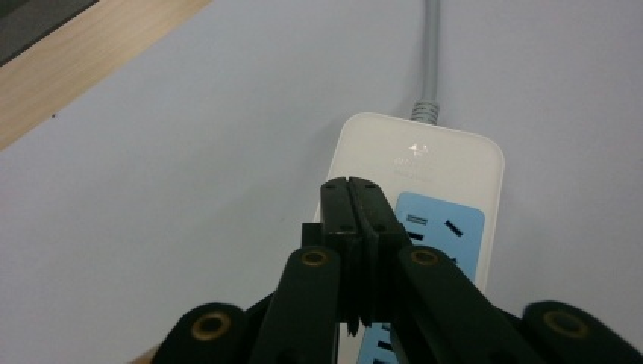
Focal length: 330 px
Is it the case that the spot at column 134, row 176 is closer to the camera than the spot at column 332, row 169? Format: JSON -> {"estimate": false}
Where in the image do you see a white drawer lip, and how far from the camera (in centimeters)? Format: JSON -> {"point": null, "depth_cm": null}
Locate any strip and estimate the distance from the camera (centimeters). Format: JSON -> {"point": [455, 160], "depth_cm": 13.8}
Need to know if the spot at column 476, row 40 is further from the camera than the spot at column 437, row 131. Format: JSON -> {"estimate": true}
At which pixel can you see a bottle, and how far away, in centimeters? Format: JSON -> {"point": null, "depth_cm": null}
